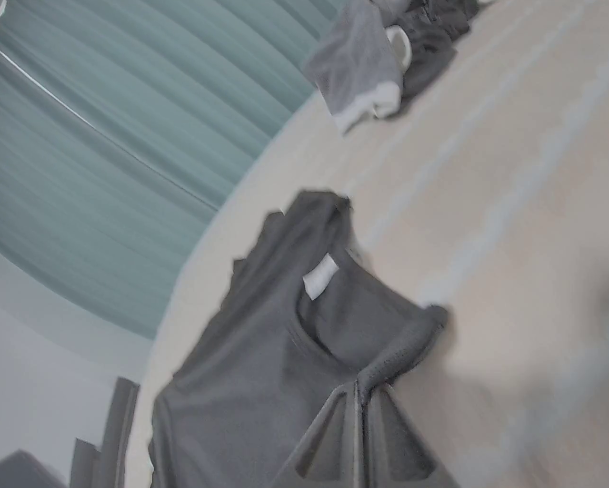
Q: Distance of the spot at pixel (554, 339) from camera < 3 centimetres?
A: No.
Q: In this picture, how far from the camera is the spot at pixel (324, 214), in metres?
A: 0.224 metres.
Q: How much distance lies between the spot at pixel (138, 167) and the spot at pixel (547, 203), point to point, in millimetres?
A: 1882 millimetres.
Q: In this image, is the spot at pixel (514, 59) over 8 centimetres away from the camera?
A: Yes.
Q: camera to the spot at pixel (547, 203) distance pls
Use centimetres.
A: 8.1 centimetres.
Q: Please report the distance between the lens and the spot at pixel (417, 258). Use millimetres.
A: 135 millimetres.
